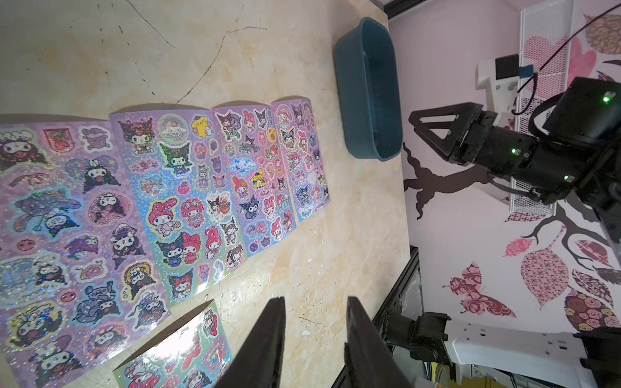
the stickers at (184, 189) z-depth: 212 mm
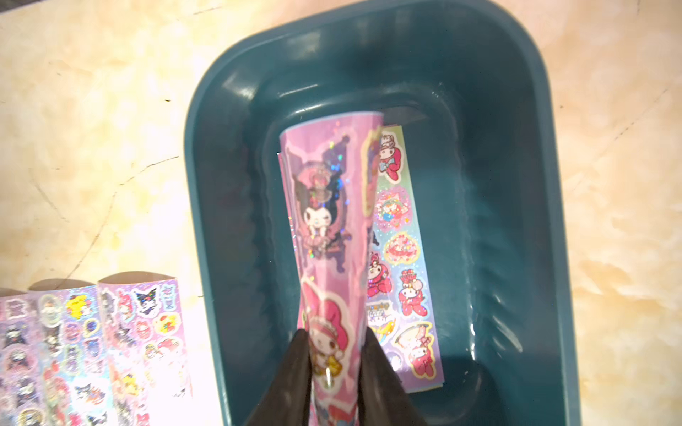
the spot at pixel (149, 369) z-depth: 212 mm
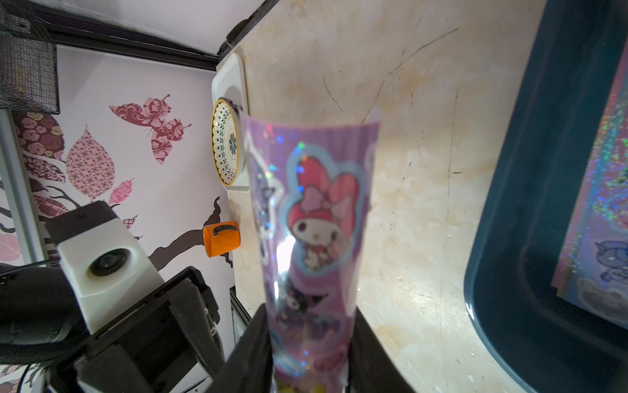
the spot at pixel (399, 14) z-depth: 216 mm
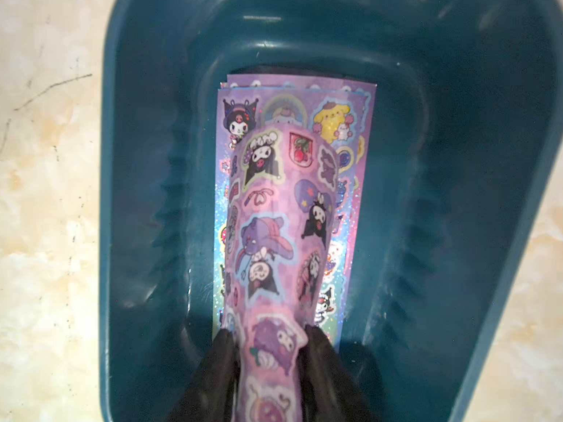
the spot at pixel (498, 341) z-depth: 175 mm
